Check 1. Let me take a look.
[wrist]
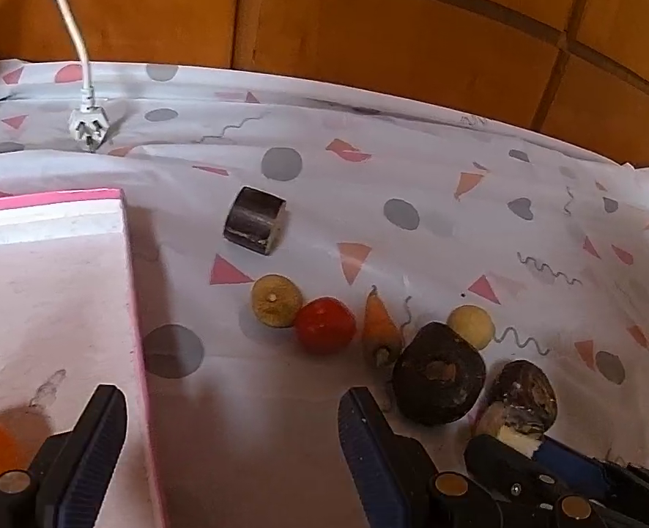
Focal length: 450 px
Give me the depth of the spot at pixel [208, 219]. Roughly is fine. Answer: 276 millimeters.
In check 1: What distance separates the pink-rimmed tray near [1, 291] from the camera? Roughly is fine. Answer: 191 millimeters.
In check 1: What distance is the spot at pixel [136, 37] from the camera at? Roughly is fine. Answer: 386 millimeters.
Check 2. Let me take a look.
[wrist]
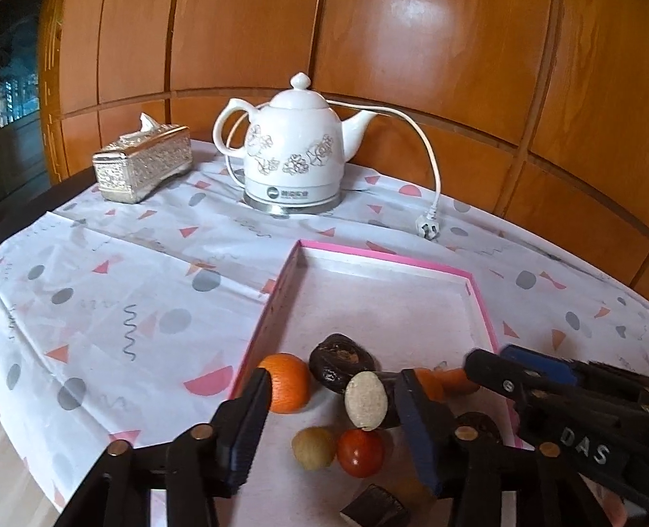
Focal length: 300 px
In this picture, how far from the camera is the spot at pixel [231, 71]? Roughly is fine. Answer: 495 millimeters.
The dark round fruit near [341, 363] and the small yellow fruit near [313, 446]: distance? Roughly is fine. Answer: 58 millimeters.
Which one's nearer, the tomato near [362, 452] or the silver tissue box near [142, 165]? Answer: The tomato.
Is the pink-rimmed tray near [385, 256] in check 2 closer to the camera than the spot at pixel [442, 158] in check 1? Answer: Yes.
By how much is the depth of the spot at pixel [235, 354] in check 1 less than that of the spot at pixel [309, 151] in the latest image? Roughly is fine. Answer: 152 millimeters.
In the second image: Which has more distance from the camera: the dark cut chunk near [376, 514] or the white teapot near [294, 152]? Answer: The white teapot.
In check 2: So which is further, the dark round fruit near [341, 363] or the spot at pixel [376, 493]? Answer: The dark round fruit near [341, 363].
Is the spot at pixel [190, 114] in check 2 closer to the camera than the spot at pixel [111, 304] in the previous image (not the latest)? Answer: No.
